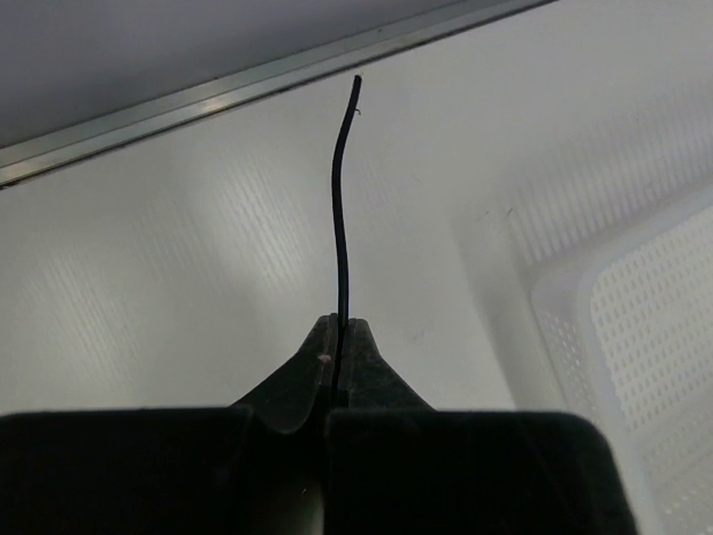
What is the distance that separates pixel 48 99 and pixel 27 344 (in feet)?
0.491

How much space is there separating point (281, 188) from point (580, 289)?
0.214 m

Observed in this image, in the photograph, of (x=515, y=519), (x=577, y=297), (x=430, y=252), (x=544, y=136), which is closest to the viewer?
(x=515, y=519)

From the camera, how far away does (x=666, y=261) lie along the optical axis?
416mm

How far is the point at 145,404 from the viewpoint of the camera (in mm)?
301

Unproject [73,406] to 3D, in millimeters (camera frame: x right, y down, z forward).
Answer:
(-183, 90, 289)

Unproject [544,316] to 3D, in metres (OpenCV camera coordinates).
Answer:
(0.153, 0.040, 0.363)

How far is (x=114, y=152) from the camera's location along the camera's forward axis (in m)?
0.292

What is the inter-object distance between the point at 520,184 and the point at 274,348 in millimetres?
239

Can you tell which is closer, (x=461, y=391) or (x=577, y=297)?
(x=577, y=297)

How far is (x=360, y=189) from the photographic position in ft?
1.107

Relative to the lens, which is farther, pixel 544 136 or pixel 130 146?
pixel 544 136

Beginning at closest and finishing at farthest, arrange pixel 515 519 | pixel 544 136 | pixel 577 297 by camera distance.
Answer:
pixel 515 519, pixel 577 297, pixel 544 136

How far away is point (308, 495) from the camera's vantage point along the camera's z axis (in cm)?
6.0

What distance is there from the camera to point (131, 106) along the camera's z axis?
0.299 meters

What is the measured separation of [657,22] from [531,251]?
247mm

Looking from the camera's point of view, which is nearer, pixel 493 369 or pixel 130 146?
pixel 130 146

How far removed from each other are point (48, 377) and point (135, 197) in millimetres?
127

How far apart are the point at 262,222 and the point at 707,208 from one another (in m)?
0.423

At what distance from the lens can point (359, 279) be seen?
33.9 cm

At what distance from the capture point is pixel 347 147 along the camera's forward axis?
334mm

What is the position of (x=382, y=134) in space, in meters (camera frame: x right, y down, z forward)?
(0.020, -0.100, 0.341)

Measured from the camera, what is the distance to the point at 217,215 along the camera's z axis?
1.017ft
